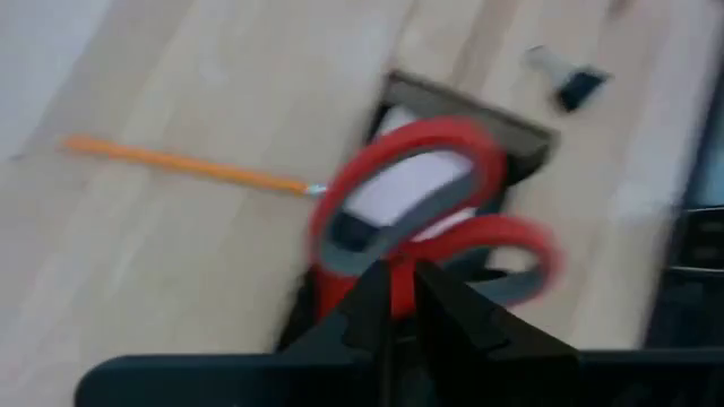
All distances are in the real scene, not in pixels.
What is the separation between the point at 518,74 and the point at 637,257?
0.153 m

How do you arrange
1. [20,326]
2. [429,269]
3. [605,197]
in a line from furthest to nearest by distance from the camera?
1. [605,197]
2. [20,326]
3. [429,269]

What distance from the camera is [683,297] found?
23.8cm

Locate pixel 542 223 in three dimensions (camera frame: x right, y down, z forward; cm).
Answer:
(12.2, 1.1, 25.0)

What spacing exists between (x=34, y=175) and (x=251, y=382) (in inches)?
10.90

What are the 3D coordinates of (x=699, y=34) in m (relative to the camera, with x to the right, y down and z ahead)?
(0.259, -0.134, 0.282)

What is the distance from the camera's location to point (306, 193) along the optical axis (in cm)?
23.9

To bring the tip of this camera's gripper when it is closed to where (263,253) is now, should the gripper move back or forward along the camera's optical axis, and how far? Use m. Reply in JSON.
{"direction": "forward", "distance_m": 0.123}

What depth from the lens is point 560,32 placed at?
272 mm

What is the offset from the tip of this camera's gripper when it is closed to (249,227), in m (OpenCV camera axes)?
(-0.084, -0.006, 0.124)

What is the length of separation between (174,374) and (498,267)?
0.232 meters

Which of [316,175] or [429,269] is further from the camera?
[316,175]

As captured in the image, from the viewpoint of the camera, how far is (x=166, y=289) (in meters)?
0.225

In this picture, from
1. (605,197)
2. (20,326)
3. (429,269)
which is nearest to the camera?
(429,269)

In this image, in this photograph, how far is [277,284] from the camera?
0.756 ft

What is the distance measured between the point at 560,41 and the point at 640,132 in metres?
0.090

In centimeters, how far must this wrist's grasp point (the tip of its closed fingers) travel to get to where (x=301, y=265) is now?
13.5

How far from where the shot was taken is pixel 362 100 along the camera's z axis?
0.252 meters

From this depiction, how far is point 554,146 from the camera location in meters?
0.259

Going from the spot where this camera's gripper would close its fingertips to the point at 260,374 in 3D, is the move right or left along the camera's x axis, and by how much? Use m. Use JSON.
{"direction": "left", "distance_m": 0.020}

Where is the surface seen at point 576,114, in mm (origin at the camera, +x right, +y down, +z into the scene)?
(153, -67, 264)

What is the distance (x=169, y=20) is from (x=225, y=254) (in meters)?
0.165

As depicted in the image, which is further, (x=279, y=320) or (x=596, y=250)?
(x=596, y=250)

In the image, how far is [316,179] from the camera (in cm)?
24.2

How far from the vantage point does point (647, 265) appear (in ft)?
0.826

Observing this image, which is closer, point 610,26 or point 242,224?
point 242,224

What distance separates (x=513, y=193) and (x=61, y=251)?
0.292 m
